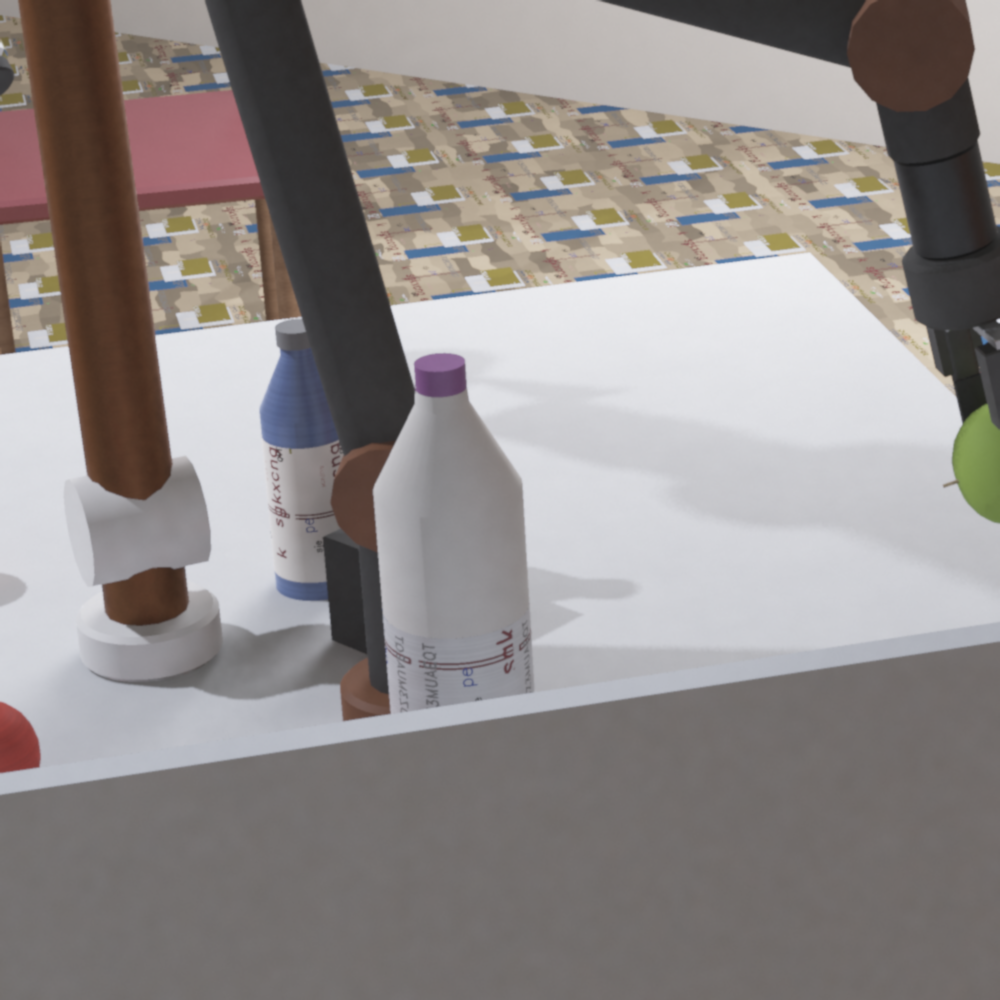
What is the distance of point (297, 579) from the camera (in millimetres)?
2065

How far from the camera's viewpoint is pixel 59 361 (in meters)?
2.549

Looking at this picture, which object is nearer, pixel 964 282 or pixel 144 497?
pixel 964 282

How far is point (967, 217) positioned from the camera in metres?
1.677

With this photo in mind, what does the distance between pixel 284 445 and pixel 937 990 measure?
0.727 m

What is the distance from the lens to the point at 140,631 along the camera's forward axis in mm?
1960

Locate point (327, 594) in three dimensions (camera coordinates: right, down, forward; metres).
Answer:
(-0.126, 0.069, 2.068)

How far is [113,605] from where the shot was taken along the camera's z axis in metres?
1.970

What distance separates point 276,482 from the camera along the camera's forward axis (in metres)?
2.040

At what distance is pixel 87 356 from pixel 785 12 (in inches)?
21.59

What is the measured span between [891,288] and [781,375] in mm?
1978

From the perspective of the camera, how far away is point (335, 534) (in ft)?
6.485

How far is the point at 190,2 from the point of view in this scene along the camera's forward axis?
232.33 inches

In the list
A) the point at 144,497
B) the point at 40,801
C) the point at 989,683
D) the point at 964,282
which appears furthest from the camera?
the point at 144,497

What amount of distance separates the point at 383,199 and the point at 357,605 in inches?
117.63

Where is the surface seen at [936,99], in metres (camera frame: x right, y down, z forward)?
(0.251, -0.230, 1.631)

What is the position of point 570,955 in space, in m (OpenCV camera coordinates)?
(0.035, 0.228, 1.419)

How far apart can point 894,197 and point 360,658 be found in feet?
9.659

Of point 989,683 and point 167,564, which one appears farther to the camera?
point 167,564

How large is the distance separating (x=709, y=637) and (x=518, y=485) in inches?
14.50

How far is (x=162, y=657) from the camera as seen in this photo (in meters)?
1.957

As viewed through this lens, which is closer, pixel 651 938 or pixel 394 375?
pixel 651 938

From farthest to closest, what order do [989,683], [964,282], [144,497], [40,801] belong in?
[144,497], [964,282], [989,683], [40,801]
